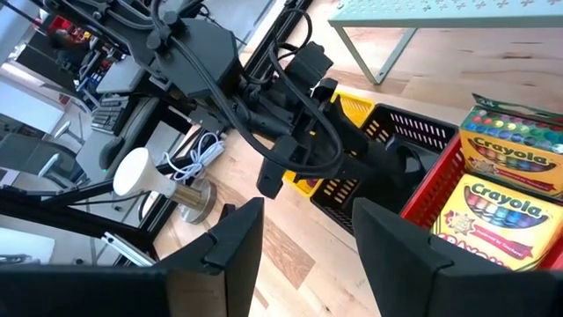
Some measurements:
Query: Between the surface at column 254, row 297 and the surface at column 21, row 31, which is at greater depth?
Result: surface at column 21, row 31
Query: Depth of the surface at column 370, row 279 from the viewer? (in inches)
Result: 4
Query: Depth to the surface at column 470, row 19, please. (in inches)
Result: 10
